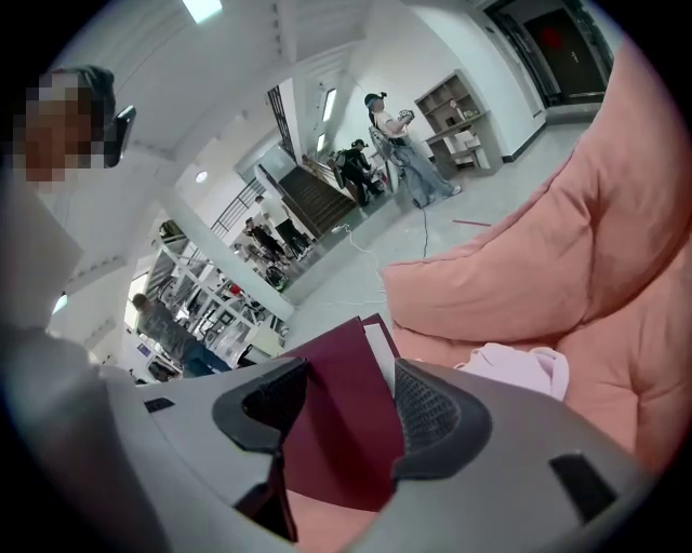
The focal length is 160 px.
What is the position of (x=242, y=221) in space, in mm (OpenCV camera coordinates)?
(-5409, -3025, 7166)

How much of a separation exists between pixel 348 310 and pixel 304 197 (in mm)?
5236

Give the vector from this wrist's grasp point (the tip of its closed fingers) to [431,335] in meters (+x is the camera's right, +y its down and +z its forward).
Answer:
(0.201, 0.074, 0.245)

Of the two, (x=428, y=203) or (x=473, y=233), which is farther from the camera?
(x=428, y=203)

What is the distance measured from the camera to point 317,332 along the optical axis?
1.71 metres

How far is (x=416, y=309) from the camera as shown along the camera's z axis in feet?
1.13

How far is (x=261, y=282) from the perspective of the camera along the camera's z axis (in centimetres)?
243.4

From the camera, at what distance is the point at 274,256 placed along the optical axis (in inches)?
193.30

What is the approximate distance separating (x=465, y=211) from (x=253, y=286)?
3020 mm

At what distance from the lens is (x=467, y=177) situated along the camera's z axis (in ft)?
6.30

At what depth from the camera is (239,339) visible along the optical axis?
9.188ft

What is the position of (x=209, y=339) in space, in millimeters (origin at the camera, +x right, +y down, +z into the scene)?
(-2320, 967, 2129)

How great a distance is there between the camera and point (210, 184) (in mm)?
5725

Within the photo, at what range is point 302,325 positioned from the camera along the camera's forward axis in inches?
80.81

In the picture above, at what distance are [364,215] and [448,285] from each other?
2.73 metres

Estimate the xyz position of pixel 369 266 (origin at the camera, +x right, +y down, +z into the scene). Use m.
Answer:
(0.244, -0.186, 1.982)

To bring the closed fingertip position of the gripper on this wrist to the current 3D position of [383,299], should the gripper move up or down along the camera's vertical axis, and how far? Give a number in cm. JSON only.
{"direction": "down", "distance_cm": 10.5}

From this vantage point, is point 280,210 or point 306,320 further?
point 280,210

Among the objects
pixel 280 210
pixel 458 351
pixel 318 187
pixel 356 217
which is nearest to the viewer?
pixel 458 351

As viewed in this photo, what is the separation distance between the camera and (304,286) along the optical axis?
2624 millimetres

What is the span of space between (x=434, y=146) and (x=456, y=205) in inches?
53.52

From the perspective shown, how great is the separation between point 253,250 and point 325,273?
392.6cm

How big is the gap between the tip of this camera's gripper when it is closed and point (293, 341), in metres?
2.05

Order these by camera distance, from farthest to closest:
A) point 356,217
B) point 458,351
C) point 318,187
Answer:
1. point 318,187
2. point 356,217
3. point 458,351

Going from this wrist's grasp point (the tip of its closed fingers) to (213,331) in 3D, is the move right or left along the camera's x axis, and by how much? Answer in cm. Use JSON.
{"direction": "left", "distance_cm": 230.7}

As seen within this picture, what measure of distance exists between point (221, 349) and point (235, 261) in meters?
1.72

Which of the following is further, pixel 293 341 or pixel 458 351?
pixel 293 341
